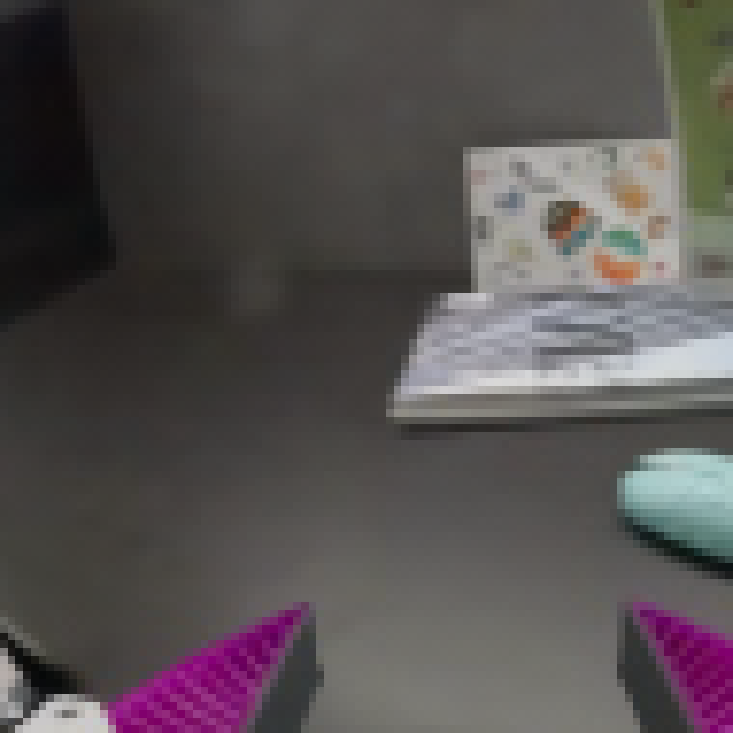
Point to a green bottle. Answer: No green bottle in view, so I can't say.
